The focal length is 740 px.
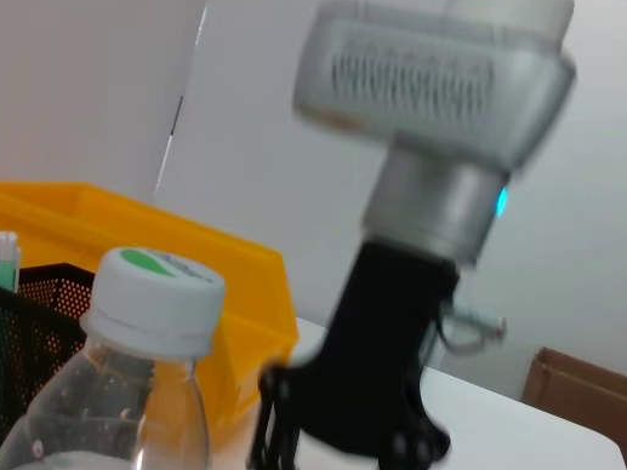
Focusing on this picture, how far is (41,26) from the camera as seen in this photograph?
62.7 cm

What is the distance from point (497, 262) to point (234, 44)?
190.9 centimetres

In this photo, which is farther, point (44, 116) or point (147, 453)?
point (44, 116)

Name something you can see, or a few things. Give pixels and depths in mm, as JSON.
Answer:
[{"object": "green-and-white stick", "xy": [4, 261], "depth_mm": 357}]

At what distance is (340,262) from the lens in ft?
2.885

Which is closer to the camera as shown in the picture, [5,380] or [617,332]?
[5,380]

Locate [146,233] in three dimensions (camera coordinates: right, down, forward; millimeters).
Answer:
(-133, -1, 591)

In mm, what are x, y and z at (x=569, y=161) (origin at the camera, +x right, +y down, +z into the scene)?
(869, -250, 2505)

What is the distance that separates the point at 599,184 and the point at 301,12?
1.905 metres

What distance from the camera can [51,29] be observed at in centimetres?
64.1

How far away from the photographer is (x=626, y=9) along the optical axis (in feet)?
7.881

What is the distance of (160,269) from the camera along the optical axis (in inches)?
6.90

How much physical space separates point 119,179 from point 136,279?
0.692 meters

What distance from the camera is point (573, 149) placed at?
8.193 feet

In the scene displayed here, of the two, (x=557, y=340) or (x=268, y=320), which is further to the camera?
(x=557, y=340)

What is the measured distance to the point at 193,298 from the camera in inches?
6.75

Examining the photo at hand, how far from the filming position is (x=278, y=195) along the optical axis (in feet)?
2.925

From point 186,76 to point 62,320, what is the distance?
614 mm
